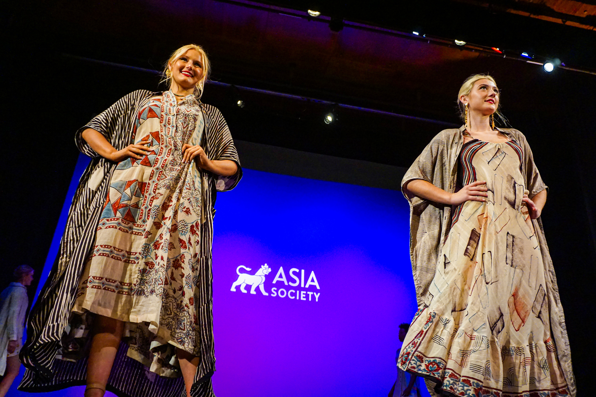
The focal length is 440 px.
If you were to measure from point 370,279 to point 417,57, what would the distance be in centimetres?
258

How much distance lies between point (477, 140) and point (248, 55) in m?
3.50

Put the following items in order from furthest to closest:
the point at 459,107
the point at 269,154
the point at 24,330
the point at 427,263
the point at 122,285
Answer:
the point at 269,154, the point at 24,330, the point at 459,107, the point at 427,263, the point at 122,285

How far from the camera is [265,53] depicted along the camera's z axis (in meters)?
5.04

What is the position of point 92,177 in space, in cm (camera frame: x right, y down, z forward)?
(-88, -9, 190)

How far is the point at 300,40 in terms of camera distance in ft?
15.8

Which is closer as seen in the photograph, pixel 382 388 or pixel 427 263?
pixel 427 263

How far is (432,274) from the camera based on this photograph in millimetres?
2016

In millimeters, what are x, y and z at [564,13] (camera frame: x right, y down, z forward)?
(2247, -1558, 3736)

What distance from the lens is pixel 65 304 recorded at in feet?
5.09

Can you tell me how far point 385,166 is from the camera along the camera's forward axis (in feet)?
18.9

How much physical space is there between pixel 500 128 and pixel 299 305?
10.0 feet

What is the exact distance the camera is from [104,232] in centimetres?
169

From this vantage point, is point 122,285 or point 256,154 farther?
point 256,154

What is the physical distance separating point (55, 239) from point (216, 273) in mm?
1719

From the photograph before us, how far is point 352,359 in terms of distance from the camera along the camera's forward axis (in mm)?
4828

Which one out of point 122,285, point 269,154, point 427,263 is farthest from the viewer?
point 269,154

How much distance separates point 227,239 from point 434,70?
3043 millimetres

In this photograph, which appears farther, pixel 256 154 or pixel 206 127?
pixel 256 154

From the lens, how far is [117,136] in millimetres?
2080

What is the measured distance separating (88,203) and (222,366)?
313 centimetres

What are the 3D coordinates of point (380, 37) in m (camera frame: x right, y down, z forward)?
(0.88, -1.71, 4.70)

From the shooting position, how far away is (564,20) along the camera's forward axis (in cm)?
375
